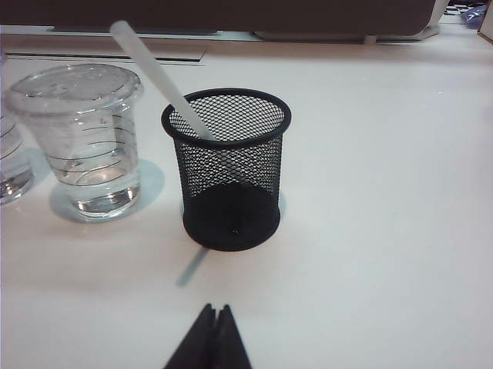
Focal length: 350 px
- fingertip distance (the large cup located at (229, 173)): 0.144 m
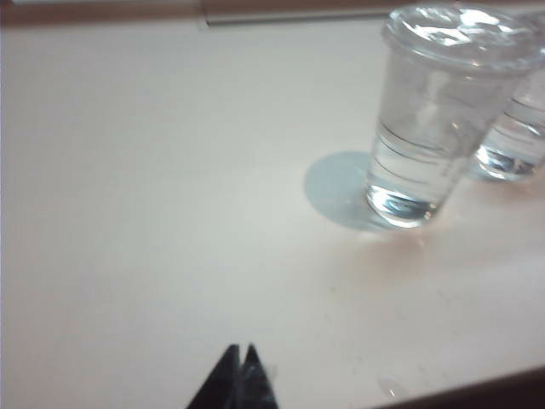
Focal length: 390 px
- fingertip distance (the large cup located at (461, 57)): 0.201 m
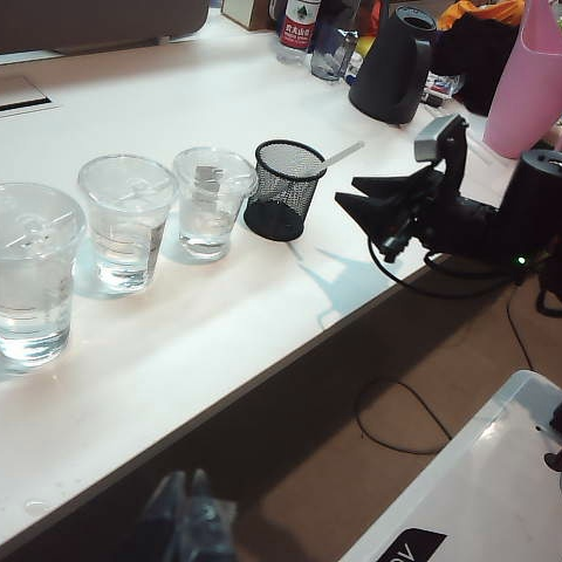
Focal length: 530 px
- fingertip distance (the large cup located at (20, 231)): 0.356 m
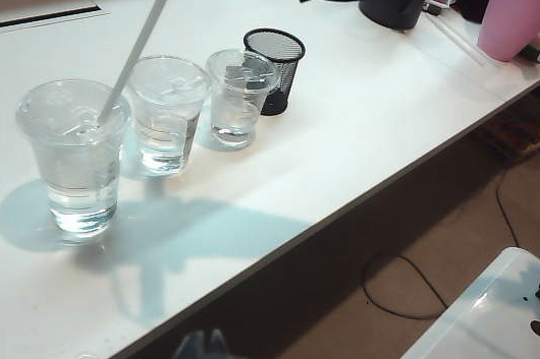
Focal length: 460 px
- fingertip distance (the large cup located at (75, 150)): 0.331 m
